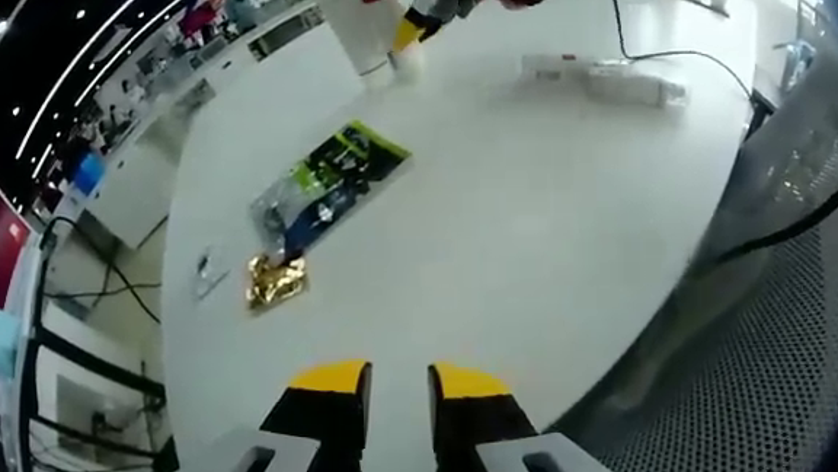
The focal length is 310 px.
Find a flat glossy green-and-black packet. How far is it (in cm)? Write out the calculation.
Position in the image: (325, 181)
Edges: (262, 242), (378, 136)
Size in pixels = √((378 − 262)² + (242 − 136)²) = 157 px
Real size ≈ 15.9 cm
Depth = focal length × real size ÷ size in pixels = 310 × 15.9 ÷ 157 = 31.4 cm
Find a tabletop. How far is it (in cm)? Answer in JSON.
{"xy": [533, 222], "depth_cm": 19.7}
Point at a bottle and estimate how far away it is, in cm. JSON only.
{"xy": [381, 13], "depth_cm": 30.9}
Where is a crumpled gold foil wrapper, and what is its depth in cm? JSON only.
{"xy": [272, 278], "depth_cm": 24.4}
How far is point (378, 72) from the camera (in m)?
0.36
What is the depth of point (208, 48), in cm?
295.8
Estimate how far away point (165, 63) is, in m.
3.36
